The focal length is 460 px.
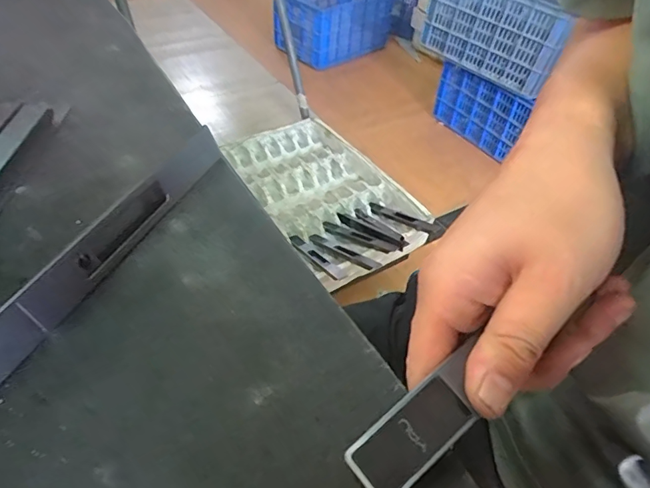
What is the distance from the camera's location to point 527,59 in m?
1.34

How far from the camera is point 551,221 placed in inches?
7.40

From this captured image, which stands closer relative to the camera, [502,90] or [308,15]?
[502,90]

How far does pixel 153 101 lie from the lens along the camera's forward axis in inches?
15.25

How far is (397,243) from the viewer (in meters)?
0.99

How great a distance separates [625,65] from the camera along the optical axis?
0.824 ft

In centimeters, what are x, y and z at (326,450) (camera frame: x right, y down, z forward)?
(0.1, 8.9, 20.0)

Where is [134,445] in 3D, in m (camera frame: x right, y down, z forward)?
(-0.083, 0.087, 0.201)

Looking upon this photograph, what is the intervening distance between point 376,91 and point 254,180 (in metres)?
0.93

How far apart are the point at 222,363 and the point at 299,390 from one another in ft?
0.14

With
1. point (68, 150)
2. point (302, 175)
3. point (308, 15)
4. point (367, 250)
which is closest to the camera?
point (68, 150)

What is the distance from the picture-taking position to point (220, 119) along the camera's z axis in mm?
1717

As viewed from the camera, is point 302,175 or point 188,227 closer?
point 188,227

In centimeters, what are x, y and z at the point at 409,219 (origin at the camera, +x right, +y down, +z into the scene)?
(19.8, -5.7, 109.4)

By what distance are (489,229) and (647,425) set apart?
123mm

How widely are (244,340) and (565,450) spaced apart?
0.648 ft

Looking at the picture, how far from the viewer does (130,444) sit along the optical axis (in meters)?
0.20

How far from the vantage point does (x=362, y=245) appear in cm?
103.1

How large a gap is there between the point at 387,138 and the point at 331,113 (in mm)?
243

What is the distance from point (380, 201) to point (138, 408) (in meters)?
0.97

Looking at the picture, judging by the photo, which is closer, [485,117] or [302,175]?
[302,175]

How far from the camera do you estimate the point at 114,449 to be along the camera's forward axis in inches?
7.86

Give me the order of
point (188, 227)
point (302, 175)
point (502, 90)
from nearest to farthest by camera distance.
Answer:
point (188, 227) < point (302, 175) < point (502, 90)
